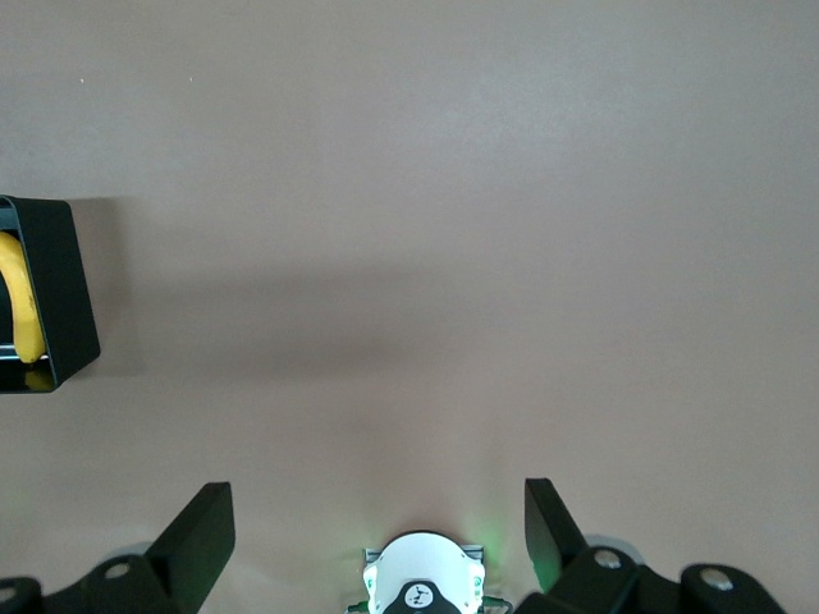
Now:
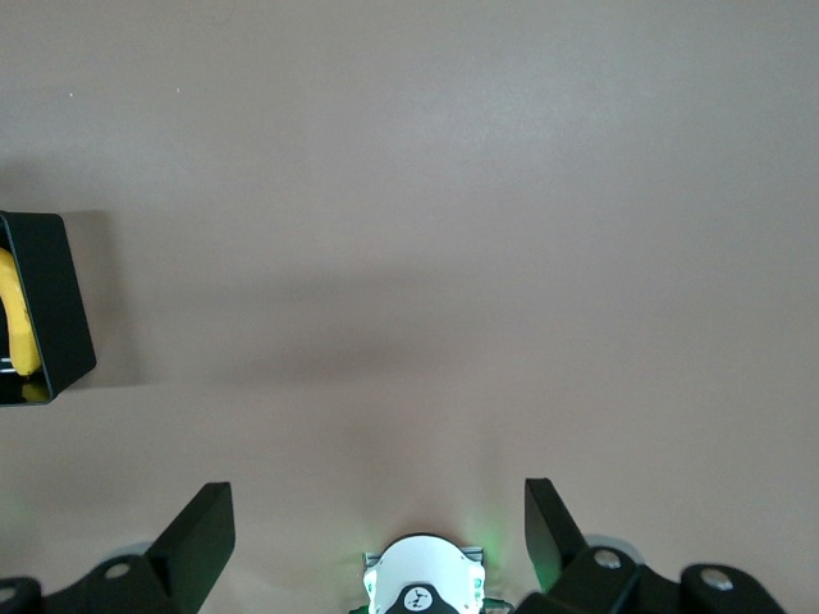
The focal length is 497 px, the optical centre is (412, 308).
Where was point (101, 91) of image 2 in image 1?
[113, 78]
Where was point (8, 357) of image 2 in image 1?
[11, 344]
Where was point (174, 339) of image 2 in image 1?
[179, 330]
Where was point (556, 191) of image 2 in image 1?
[567, 191]
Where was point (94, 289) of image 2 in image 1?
[99, 278]
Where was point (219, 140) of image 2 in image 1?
[231, 131]
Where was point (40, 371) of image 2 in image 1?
[44, 359]
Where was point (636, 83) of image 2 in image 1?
[651, 86]
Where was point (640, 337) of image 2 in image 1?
[647, 339]
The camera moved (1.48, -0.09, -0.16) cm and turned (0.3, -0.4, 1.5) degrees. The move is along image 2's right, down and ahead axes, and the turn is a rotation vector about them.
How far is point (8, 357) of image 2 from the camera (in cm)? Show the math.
Same point in image 1: (11, 344)
Lens distortion: small
Corrected for the turn = (11, 344) rotated by (-0.3, 0.4, -1.5) degrees = (18, 357)
Parallax in x = 18 − 8 = 10 px
Pixels from centre = 18 − 412 = -394 px
Depth = (focal length × move right − pixels from centre × move ahead) / parallax = (497 × 1.48 − (-394) × (-0.16)) / 10 = (735.56 − 63.04) / 10 = 672.52 / 10 = 67.3 cm
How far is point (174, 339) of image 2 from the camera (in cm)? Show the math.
Same point in image 1: (179, 330)
Lens distortion: small
Corrected for the turn = (179, 330) rotated by (-0.3, 0.4, -1.5) degrees = (184, 339)
Parallax in x = 184 − 174 = 10 px
Pixels from centre = 184 − 412 = -228 px
Depth = (focal length × move right − pixels from centre × move ahead) / parallax = (497 × 1.48 − (-228) × (-0.16)) / 10 = (735.56 − 36.48) / 10 = 699.08 / 10 = 69.9 cm
